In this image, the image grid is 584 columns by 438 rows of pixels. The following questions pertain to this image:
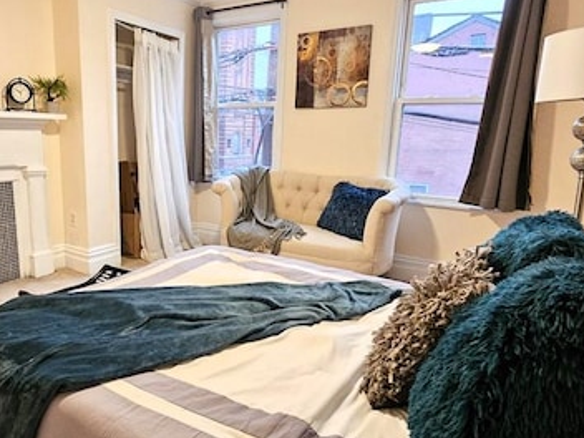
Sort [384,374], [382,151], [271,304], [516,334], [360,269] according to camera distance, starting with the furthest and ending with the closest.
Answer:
1. [382,151]
2. [360,269]
3. [271,304]
4. [384,374]
5. [516,334]

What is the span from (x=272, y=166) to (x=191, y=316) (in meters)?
2.96

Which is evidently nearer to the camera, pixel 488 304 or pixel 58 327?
pixel 488 304

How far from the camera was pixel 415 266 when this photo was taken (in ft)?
12.7

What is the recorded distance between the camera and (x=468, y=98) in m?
3.61

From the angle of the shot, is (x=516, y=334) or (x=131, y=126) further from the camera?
(x=131, y=126)

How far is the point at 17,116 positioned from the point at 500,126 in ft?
11.1

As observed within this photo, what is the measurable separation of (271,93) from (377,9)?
1141mm

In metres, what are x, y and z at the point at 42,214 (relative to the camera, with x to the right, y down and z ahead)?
(-2.02, -0.03, 3.26)

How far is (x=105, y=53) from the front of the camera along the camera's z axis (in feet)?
11.1

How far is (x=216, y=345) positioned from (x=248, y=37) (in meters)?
3.71

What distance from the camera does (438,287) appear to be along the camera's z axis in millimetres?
1220

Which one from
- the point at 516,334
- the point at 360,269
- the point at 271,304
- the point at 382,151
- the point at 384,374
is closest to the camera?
the point at 516,334

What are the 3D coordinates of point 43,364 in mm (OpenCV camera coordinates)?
(-673, 394, 1084)

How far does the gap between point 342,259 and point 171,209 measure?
1845mm

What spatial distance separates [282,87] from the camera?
4.11 m

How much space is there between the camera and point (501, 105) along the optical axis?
3.34m

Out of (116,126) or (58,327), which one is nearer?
(58,327)

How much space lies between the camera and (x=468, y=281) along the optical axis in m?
1.20

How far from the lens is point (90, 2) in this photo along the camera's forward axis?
10.5ft

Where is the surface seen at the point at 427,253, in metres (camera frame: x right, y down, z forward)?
(1.03, 0.28, 3.80)

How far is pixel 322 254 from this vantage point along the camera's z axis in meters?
3.18

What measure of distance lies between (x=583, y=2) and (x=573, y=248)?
8.95ft
